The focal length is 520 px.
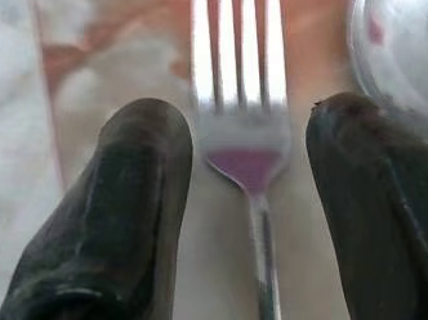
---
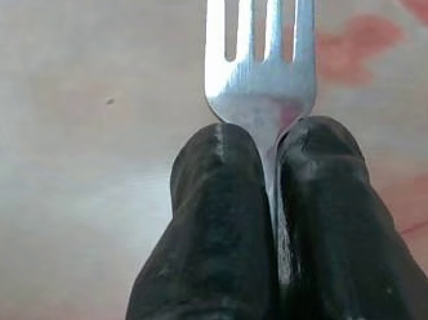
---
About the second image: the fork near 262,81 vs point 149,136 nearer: The fork near 262,81.
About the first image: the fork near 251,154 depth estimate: 12cm.
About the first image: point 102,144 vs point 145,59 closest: Point 102,144.
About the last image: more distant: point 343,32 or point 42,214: Point 343,32.
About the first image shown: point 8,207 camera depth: 77cm.
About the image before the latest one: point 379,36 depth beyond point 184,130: 3cm.
